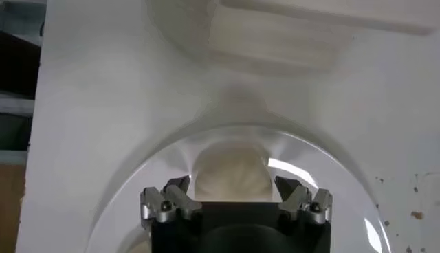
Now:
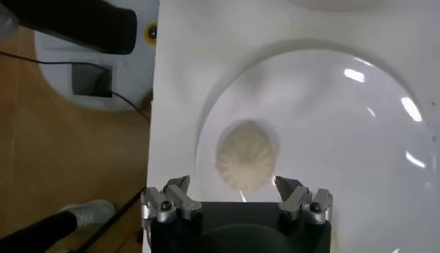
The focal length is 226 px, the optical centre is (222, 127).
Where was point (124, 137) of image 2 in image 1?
hidden
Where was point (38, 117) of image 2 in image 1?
out of view
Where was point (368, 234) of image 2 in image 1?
out of view
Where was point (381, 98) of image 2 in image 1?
[321, 180]
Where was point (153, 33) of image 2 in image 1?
hidden
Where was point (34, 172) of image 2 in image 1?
out of view
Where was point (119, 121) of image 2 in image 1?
hidden
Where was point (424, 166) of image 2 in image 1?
out of view
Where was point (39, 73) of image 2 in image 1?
out of view
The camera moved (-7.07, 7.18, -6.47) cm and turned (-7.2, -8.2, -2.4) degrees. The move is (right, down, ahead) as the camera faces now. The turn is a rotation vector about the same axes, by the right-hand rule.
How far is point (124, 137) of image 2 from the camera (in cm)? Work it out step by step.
Same point in image 1: hidden, so can't triangulate
Estimated depth ≈ 108.8 cm
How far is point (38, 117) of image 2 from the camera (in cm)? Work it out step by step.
Same point in image 1: out of view, so can't triangulate
Estimated depth ≈ 112.2 cm
